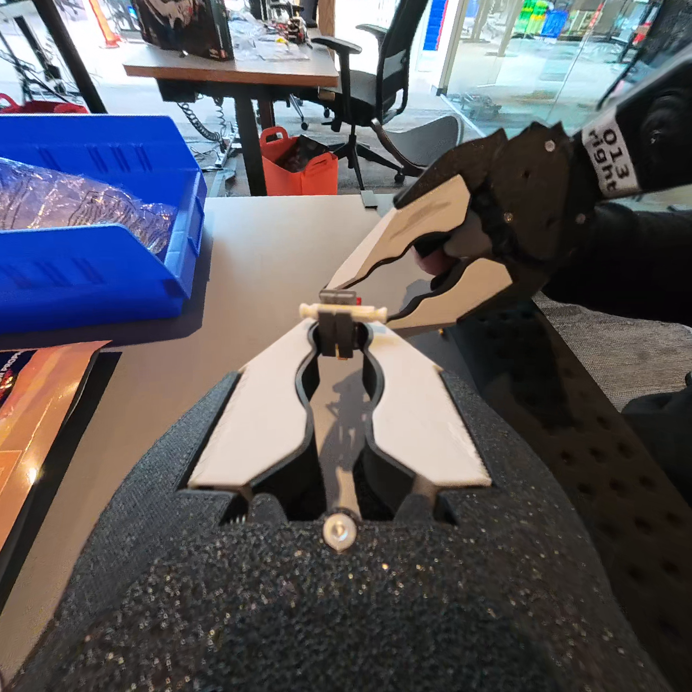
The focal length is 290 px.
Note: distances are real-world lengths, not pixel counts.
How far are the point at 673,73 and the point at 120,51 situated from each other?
5475 mm

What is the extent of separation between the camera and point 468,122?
295.0cm

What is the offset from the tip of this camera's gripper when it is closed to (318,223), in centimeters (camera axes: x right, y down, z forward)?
(-3.8, -14.9, 23.8)

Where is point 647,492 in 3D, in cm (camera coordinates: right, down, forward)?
(19.5, 9.5, 18.8)

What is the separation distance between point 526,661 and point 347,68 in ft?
6.272

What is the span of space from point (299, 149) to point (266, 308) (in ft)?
5.941

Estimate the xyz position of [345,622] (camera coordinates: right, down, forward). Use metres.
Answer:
(0.000, 0.039, 0.041)

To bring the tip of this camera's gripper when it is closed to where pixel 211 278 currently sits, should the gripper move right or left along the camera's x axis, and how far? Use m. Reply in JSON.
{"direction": "left", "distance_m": 0.146}

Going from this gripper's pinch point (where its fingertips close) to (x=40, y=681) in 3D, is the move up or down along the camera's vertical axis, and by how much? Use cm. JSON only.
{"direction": "down", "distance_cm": 6.1}

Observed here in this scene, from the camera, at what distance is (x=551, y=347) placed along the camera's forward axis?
0.849ft

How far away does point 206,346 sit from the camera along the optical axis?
0.859ft

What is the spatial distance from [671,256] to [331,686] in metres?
0.388

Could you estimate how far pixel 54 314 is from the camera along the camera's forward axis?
247 millimetres

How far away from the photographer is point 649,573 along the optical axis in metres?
0.162

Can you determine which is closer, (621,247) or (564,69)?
(621,247)

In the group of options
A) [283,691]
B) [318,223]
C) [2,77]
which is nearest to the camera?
[283,691]

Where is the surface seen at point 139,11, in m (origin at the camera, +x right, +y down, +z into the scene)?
(-0.802, -1.300, 1.129)

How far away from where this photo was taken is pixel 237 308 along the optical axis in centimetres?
29.1

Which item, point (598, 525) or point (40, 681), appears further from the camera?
point (598, 525)

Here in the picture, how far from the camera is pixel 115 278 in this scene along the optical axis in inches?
8.93

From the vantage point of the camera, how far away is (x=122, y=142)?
1.040 ft

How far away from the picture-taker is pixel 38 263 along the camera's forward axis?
0.204 meters

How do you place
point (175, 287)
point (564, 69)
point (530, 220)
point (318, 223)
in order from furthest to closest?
point (564, 69)
point (318, 223)
point (175, 287)
point (530, 220)

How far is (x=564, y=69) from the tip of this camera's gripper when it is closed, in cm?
520.1

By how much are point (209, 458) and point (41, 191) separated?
374mm

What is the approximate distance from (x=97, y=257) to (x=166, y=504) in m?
0.227
